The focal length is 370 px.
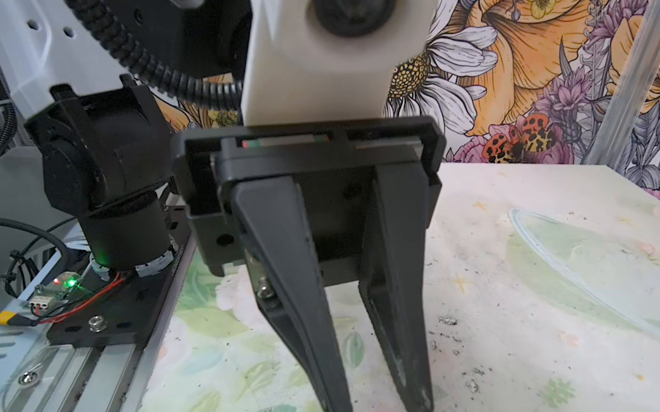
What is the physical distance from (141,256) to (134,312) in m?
0.045

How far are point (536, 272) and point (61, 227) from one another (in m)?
0.530

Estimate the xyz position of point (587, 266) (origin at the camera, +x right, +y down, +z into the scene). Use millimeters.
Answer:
(310, 67, 399)

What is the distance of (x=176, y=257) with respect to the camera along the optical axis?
398 millimetres

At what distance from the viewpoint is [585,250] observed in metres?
0.429

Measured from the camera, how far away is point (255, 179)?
13.1 cm

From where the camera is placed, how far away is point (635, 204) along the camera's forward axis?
537 mm

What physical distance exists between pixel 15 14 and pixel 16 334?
0.216m

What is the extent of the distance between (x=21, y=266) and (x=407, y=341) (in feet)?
1.393

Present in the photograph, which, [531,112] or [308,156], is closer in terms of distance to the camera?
[308,156]

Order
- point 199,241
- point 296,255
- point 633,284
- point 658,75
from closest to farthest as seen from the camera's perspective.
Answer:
point 296,255
point 199,241
point 633,284
point 658,75

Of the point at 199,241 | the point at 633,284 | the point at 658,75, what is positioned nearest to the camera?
the point at 199,241

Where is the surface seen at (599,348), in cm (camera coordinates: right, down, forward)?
(24.9, 12.2, 29.5)

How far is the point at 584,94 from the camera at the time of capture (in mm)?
675

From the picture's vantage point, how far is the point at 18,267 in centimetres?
40.3

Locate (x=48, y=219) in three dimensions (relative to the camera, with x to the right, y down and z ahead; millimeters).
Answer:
(-306, 19, 480)

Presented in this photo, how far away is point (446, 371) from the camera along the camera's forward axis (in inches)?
11.05

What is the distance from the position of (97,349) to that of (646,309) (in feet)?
1.698

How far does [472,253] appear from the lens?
0.423 metres

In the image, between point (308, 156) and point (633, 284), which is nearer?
point (308, 156)

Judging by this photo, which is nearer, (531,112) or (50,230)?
(50,230)

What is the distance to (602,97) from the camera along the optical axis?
68.0 centimetres

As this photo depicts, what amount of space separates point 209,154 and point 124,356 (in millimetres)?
239
